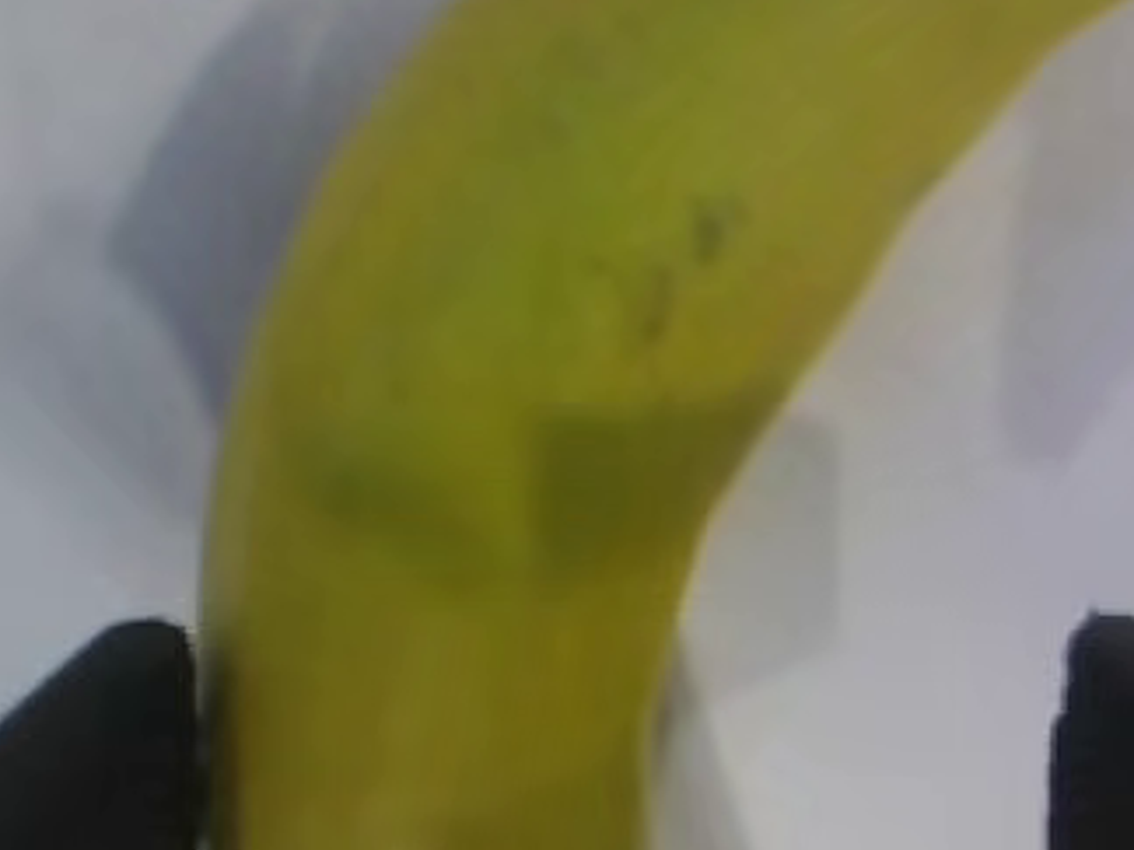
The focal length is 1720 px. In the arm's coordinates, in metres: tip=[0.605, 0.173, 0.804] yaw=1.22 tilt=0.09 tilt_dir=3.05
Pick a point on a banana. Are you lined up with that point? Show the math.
Banana: pixel (596, 418)
Where the gripper would land: (628, 742)
Offset right in the image ~ -0.002 m
Offset up in the image ~ 0.026 m
Image right, in the arm's axes = (cos(yaw), sin(yaw)) = (cos(1.22), sin(1.22)) = (0.344, 0.939)
Image up, in the arm's axes = (-sin(yaw), cos(yaw)) = (-0.939, 0.344)
Move = offset right * image right + offset up * image up = -0.002 * (0.344, 0.939) + 0.026 * (-0.939, 0.344) = (-0.025, 0.007) m
Target = tip + move = (0.605, 0.173) + (-0.025, 0.007) = (0.580, 0.180) m
Distance to move = sqrt((-0.025)**2 + 0.007**2) = 0.026 m
Lined up (within 0.02 m)? 0.026 >= 0.02, so no
